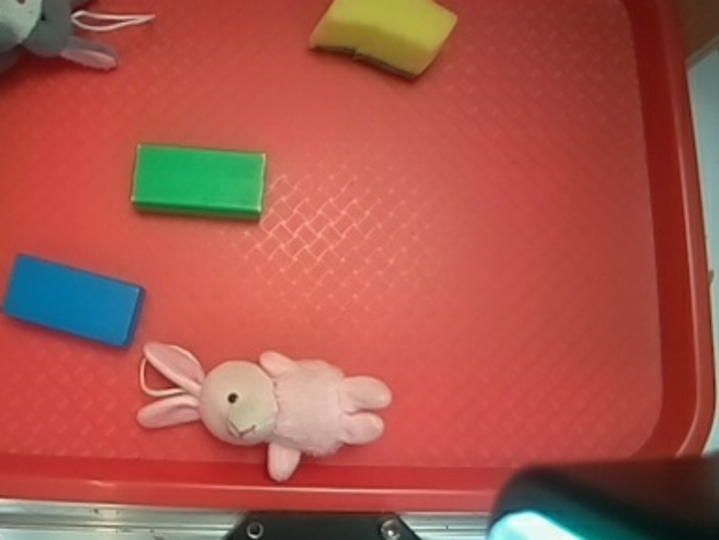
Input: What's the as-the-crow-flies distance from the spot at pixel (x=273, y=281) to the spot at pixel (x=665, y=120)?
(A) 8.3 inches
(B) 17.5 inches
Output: (A)
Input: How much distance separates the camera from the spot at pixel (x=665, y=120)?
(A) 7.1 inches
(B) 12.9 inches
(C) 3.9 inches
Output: (B)
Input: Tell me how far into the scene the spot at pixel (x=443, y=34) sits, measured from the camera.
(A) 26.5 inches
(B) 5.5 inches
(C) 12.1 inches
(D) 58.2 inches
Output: (C)
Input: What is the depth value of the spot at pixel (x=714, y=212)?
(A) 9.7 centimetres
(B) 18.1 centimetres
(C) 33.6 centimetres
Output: (C)
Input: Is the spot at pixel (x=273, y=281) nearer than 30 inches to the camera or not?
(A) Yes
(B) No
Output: (A)
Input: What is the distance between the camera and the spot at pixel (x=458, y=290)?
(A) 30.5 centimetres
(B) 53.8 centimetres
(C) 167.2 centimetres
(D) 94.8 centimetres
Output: (A)
